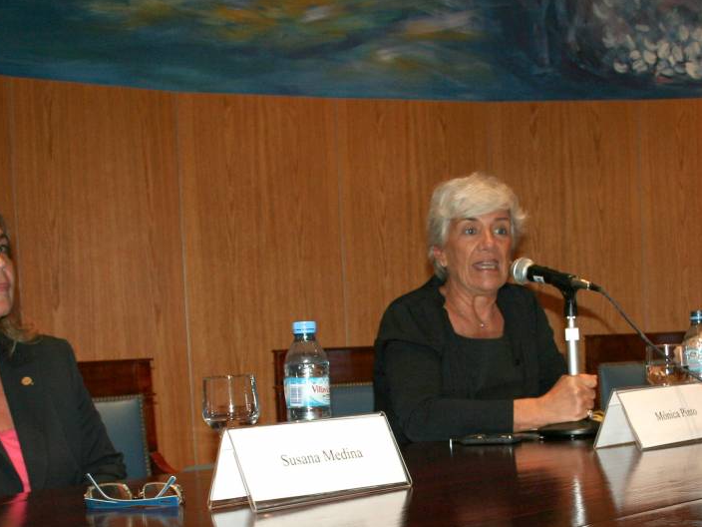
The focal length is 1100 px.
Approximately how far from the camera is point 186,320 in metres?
5.40

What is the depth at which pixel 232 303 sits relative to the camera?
5492mm

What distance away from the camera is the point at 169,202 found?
540 cm

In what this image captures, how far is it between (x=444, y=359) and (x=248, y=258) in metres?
2.95

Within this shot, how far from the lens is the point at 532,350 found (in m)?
2.87

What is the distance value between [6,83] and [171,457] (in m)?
1.88

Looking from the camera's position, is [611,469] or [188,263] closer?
[611,469]

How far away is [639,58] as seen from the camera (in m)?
6.20

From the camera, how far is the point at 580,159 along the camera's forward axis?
6.06 m

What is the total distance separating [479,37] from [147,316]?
2.41 metres

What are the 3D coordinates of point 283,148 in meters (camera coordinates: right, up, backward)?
(-0.34, 0.59, -5.64)

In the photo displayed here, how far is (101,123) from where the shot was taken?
207 inches

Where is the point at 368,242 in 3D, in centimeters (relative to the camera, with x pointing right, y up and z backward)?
(9, 11, -578)

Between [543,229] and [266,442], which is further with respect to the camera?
[543,229]

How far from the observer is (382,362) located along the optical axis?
8.81 ft

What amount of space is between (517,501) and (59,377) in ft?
4.22

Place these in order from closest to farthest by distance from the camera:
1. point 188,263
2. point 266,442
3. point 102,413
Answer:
1. point 266,442
2. point 102,413
3. point 188,263

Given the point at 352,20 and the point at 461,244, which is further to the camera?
the point at 352,20

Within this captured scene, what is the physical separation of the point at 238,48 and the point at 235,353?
5.18 feet

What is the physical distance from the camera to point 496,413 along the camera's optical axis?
2299 millimetres

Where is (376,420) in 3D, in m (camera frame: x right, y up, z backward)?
(0.04, -0.24, -1.66)

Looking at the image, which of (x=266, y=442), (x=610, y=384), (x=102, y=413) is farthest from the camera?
(x=610, y=384)

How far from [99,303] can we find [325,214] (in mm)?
1230
